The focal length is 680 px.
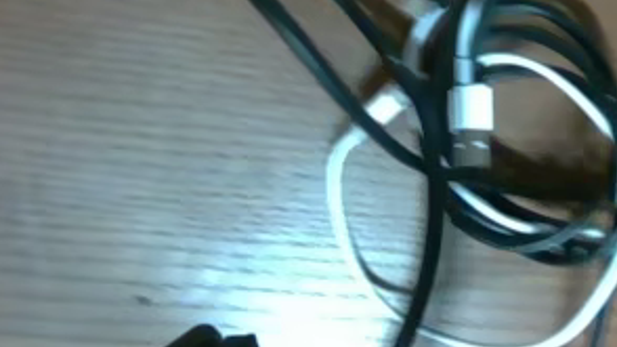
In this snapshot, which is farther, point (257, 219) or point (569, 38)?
point (257, 219)

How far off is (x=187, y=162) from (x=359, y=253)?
64 mm

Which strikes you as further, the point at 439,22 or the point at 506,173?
the point at 506,173

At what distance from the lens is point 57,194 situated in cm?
22.9

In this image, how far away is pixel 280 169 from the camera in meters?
0.227

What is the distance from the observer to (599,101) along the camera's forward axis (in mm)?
206

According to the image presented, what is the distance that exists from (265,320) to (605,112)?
13.4 cm

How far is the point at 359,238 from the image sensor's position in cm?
23.6

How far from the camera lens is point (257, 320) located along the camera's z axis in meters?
0.246

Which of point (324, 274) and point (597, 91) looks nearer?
point (597, 91)

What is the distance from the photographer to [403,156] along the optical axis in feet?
0.728

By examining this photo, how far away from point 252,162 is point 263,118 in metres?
0.015

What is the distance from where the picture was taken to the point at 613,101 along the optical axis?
0.207 meters

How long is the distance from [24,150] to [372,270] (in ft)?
0.374

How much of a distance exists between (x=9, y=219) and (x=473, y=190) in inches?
5.60

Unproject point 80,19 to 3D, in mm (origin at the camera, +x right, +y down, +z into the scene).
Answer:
(-64, -45, 211)

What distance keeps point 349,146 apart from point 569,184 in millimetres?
80

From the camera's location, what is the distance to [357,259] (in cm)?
23.8

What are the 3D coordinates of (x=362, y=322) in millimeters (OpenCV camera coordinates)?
(20, 53, 247)

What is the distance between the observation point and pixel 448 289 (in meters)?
0.243

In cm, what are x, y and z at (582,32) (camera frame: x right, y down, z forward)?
(8.9, -4.6, 20.9)
